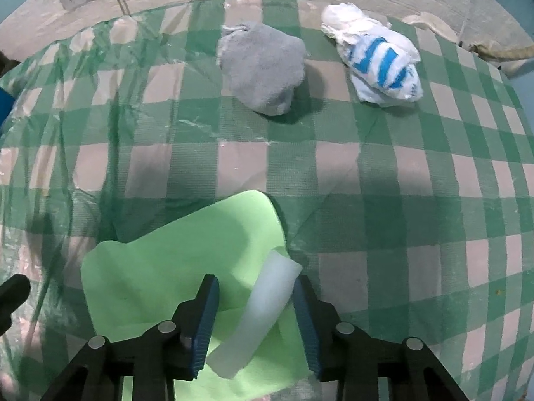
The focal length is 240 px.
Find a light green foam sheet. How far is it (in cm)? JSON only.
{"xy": [172, 270], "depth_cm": 12.6}
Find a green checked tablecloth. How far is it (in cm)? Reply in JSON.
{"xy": [382, 173], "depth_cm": 13.6}
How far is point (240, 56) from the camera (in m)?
0.100
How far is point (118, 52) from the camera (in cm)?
14.1
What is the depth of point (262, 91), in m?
0.110
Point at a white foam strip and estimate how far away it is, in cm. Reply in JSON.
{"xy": [261, 309], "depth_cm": 11.4}
